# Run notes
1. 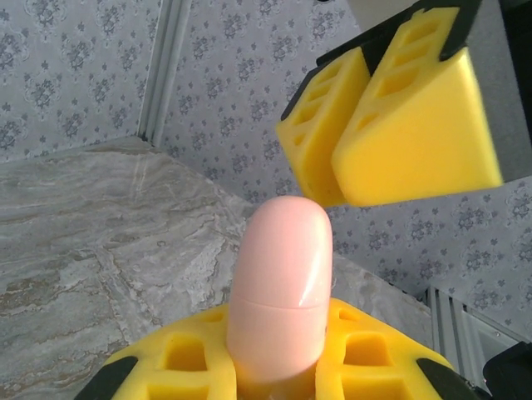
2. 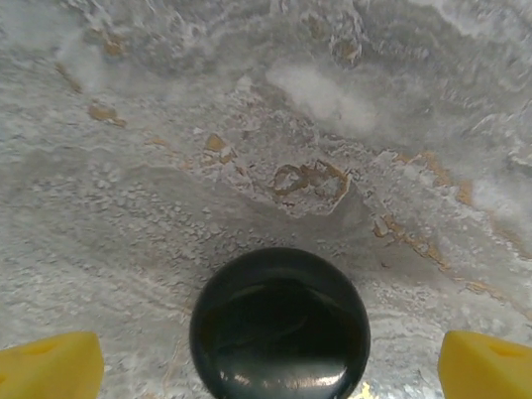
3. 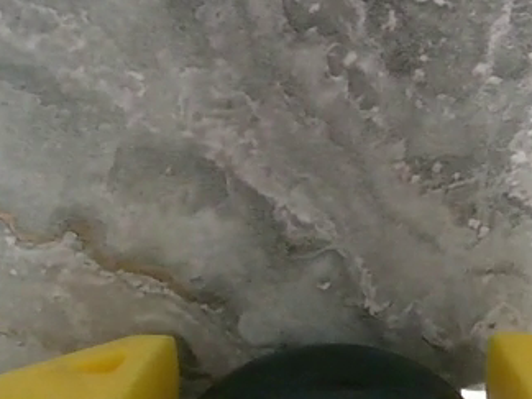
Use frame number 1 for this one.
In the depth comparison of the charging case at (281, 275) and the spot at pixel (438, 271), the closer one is the charging case at (281, 275).
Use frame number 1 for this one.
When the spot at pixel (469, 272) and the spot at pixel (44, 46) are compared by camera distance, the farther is the spot at pixel (469, 272).
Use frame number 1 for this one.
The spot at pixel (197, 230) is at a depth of 541 mm.
